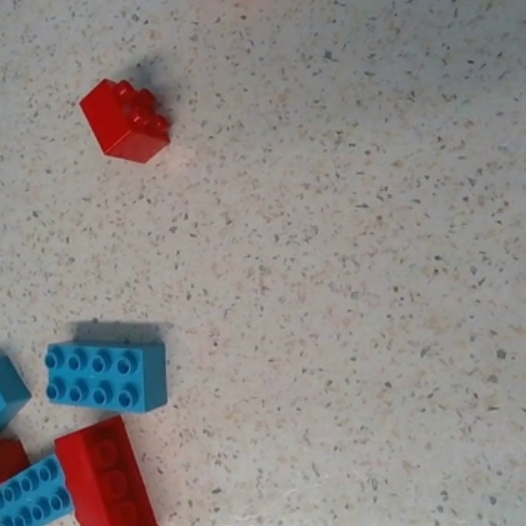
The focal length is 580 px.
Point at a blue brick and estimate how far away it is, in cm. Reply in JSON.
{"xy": [105, 377], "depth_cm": 29.0}
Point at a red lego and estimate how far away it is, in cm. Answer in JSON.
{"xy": [116, 519], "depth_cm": 27.9}
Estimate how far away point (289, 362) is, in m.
0.264
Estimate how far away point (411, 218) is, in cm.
23.8
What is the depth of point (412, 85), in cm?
23.7
